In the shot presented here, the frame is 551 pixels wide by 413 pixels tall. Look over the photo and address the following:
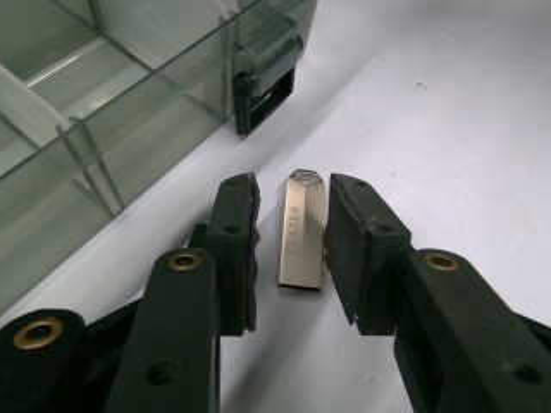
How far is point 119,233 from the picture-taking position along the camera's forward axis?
107mm

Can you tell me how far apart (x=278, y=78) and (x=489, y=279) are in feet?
0.294

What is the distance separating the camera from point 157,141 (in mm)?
101

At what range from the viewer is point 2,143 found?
0.379ft

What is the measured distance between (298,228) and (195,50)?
52 mm

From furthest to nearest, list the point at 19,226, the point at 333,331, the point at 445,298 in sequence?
the point at 333,331 > the point at 19,226 > the point at 445,298

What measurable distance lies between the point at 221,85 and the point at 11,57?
0.074 meters

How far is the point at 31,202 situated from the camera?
0.076m

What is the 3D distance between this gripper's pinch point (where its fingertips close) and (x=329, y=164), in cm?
2.8

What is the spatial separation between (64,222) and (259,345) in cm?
5.8

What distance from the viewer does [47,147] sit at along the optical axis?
70 millimetres

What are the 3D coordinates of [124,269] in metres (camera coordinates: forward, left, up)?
(0.103, 0.042, -0.017)

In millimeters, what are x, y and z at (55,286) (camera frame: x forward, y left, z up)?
(98, 59, -21)

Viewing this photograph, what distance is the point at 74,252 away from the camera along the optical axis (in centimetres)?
10.2

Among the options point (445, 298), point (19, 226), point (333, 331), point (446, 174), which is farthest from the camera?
point (446, 174)

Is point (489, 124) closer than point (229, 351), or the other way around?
point (229, 351)

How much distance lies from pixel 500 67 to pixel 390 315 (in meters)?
0.143

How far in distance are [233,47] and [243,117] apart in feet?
0.079

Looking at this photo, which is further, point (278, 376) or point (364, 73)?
point (364, 73)

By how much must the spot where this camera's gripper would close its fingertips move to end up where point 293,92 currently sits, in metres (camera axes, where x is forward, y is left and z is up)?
(0.029, 0.001, 0.050)

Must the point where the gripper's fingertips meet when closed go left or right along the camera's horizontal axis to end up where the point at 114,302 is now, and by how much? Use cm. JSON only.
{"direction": "left", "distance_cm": 5.1}

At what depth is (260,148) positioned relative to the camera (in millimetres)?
128

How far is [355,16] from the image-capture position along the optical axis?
16.9 cm

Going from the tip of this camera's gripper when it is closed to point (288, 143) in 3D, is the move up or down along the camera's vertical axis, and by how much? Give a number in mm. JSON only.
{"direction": "up", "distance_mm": 28}

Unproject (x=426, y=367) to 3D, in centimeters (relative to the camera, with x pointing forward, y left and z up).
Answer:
(6.2, -2.5, -2.7)

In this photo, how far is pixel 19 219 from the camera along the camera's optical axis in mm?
76

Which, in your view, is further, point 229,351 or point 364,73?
point 364,73
